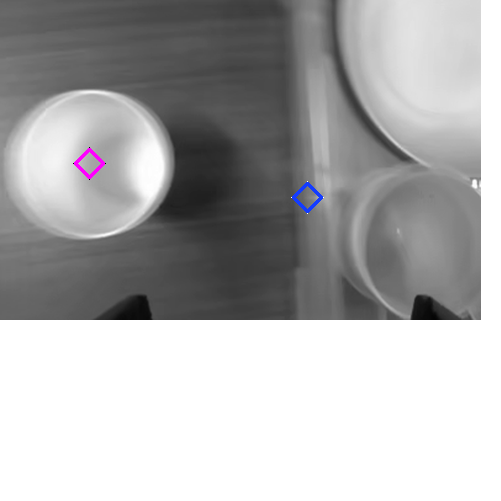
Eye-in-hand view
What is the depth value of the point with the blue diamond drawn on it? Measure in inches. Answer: 12.3
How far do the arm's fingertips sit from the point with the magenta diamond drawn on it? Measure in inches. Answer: 7.7
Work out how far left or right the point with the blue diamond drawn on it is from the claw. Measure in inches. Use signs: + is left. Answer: -0.7
